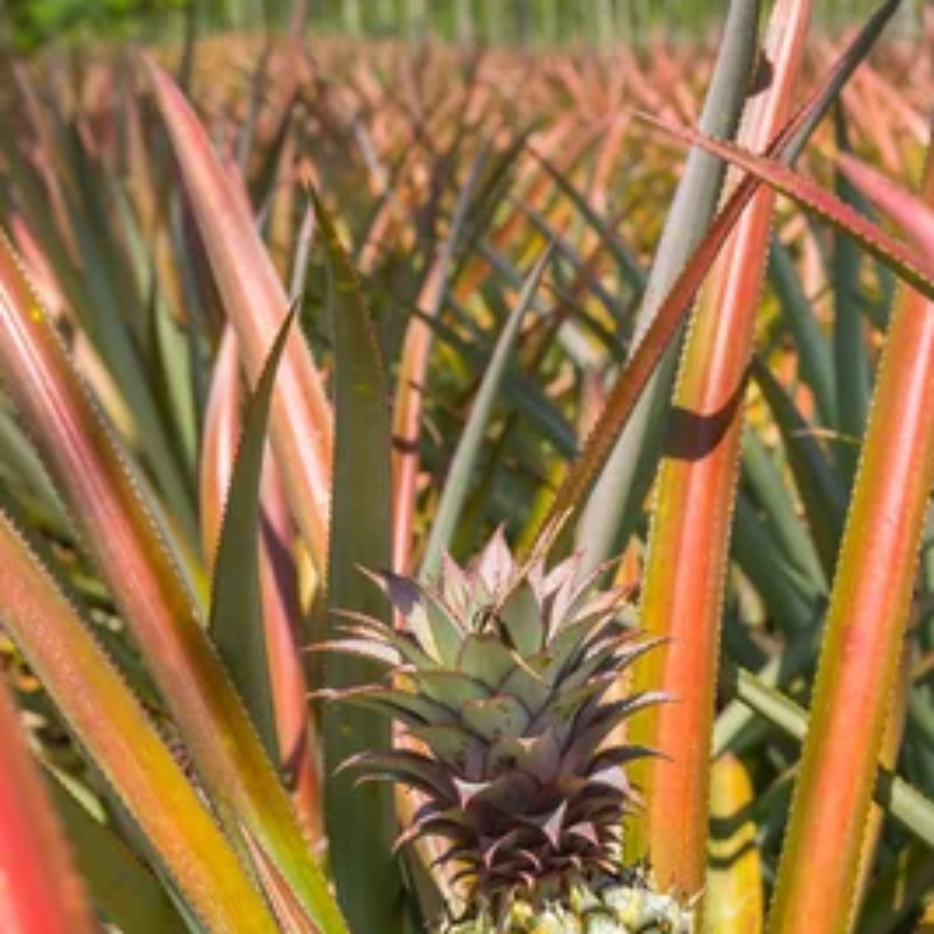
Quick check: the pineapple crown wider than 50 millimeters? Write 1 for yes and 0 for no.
1
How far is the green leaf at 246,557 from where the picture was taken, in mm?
It's roughly 816 millimeters from the lens.
